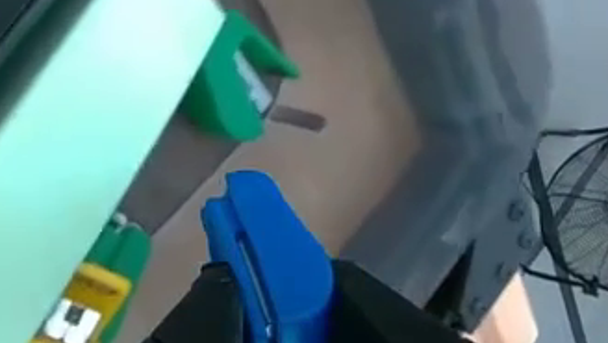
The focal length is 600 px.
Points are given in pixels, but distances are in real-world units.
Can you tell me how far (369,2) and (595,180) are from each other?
2076 mm

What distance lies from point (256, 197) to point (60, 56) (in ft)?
0.142

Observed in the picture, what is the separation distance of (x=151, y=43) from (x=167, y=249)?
0.261 ft

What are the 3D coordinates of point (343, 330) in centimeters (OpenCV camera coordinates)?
(0.6, 2.4, 9.0)

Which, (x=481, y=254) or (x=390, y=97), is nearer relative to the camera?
(x=390, y=97)

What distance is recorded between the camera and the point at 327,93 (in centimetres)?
21.0

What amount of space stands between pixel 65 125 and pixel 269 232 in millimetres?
41

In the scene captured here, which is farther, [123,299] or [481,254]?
[481,254]

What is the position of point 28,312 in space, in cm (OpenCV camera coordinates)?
(-4.8, 2.5, 9.9)

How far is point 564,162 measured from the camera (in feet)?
7.304

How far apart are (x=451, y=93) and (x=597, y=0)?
2263mm

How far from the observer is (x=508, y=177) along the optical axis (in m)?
0.263

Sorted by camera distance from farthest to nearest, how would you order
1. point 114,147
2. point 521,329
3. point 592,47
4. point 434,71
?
1. point 592,47
2. point 521,329
3. point 434,71
4. point 114,147

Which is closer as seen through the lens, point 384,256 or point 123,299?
point 123,299

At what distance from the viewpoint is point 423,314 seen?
84 mm

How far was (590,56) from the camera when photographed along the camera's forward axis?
2.277 metres

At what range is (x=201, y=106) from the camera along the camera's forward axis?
16.2cm

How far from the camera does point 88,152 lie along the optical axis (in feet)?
0.349

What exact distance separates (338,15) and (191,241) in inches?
3.54

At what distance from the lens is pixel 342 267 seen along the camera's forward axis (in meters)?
0.103

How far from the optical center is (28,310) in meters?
0.099

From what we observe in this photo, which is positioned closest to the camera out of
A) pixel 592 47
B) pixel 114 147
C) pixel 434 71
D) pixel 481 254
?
pixel 114 147

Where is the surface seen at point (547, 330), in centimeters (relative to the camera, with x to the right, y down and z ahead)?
(91.7, 61.1, 241.6)
